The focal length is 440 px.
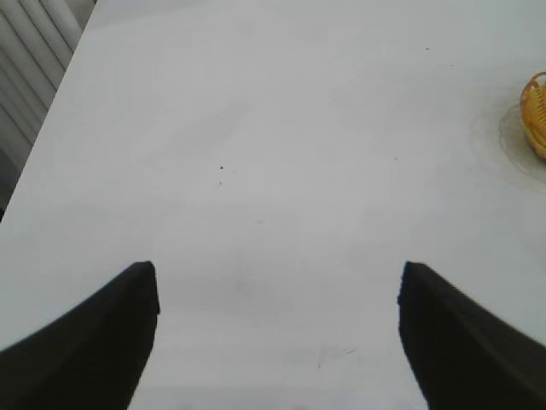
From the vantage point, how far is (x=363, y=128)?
461 mm

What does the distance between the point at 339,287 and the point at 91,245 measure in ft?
0.720

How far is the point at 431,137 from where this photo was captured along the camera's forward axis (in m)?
0.450

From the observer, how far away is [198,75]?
1.699ft

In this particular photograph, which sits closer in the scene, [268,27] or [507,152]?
[507,152]

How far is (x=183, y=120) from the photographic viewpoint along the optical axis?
0.476m

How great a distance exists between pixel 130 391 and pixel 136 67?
48.7cm

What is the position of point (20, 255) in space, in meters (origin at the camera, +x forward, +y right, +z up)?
(0.388, -0.225, -0.054)

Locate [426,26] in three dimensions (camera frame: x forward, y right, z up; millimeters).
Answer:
(555, 186, 209)

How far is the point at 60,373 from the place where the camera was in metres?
0.072

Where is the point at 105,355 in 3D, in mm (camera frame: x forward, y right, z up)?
(91, -36, -33)

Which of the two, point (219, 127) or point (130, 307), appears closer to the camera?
point (130, 307)

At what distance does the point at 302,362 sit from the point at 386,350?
0.207 ft

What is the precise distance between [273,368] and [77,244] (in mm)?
204

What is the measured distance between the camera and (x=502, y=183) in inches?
16.30

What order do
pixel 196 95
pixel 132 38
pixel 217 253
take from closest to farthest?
pixel 217 253 < pixel 196 95 < pixel 132 38

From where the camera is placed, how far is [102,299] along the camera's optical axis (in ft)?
0.319

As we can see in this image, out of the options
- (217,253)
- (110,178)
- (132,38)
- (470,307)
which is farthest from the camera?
(132,38)

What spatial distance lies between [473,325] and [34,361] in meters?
0.081

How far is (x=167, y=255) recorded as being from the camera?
383mm

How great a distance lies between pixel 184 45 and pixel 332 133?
0.231 metres

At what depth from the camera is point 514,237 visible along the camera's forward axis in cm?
38.1

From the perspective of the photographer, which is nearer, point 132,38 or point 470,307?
point 470,307
